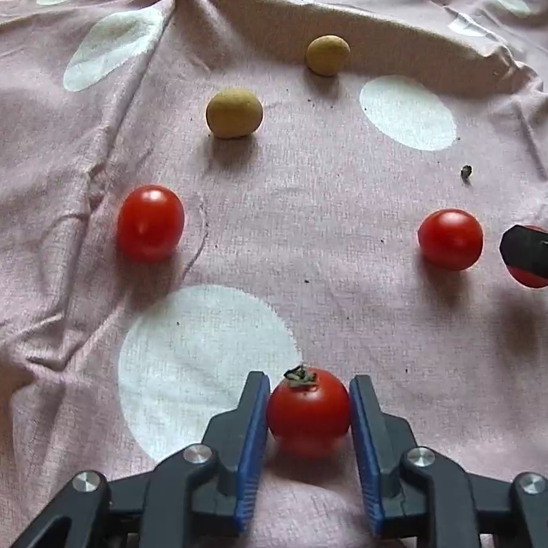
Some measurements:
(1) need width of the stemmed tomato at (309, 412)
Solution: 2.6 cm
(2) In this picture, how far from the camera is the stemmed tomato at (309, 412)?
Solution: 10.4 cm
